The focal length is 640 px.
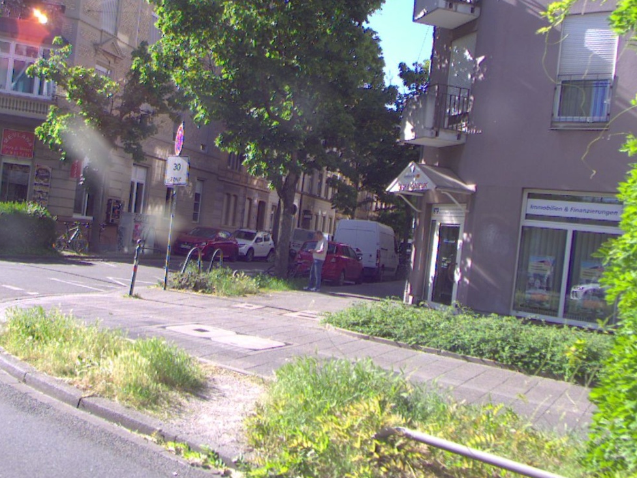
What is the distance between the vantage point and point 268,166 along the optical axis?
17286 mm

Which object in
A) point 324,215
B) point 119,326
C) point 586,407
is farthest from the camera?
point 324,215

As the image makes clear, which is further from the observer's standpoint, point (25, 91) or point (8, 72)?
point (25, 91)

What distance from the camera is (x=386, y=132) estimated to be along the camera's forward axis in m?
34.5

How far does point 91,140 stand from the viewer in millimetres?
20166

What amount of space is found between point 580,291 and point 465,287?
7.42ft

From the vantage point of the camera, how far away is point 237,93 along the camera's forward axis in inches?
695

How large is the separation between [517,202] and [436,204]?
2.50 m

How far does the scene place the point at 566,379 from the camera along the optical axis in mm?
8088

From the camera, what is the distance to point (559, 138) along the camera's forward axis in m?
14.0

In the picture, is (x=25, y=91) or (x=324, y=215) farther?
(x=324, y=215)

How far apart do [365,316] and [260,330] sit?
170cm

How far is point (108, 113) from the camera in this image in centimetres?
2245

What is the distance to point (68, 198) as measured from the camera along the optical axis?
25.3 m

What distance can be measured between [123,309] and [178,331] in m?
2.14

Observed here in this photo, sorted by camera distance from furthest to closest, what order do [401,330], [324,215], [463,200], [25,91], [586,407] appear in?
[324,215] > [25,91] > [463,200] > [401,330] > [586,407]

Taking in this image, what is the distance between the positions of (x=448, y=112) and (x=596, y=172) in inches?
151

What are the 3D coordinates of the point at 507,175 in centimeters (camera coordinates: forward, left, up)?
(1439, -397, 132)

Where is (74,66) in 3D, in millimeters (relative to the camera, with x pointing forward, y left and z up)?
(21321, 8419, 5714)

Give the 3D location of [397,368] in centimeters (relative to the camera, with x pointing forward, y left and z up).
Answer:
(767, -88, -145)

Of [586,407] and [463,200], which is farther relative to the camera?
[463,200]

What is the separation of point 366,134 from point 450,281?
19.6 meters

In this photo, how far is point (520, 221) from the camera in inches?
562
